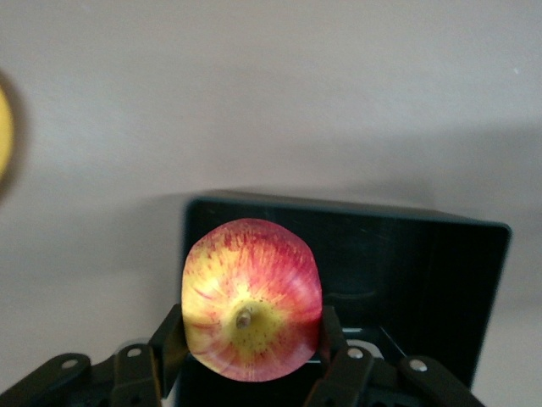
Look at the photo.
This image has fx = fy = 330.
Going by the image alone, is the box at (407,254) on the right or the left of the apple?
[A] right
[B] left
A
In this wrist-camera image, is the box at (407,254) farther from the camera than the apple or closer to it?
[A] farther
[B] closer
A
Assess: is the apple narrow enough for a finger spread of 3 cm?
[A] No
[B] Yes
A
